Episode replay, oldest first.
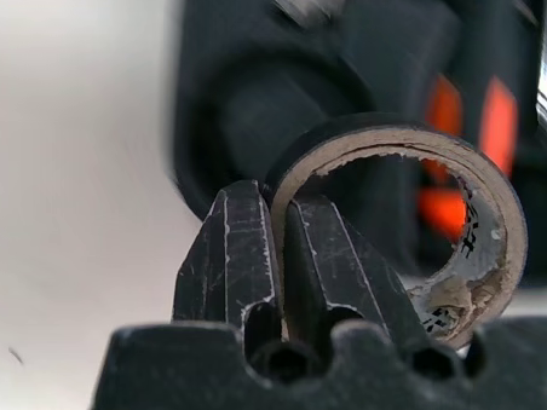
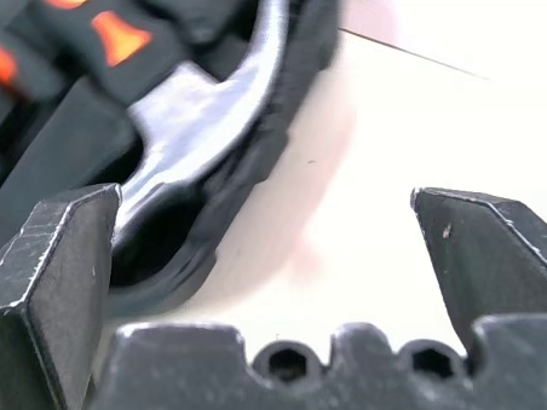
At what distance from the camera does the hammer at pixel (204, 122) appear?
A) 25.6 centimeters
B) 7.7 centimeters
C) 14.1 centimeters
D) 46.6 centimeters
C
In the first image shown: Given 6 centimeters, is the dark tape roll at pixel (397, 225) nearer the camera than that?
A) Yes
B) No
B
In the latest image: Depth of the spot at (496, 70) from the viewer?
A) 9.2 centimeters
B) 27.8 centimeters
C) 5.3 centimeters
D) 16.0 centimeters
D
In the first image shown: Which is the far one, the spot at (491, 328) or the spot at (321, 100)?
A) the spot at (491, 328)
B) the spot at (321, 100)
B
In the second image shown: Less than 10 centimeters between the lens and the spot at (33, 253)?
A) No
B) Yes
B
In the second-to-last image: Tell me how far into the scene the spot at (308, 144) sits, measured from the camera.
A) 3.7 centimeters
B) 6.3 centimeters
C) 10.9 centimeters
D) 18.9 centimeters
C
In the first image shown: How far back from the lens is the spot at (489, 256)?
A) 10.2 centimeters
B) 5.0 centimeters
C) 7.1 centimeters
A
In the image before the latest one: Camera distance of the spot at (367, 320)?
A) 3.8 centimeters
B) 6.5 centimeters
B
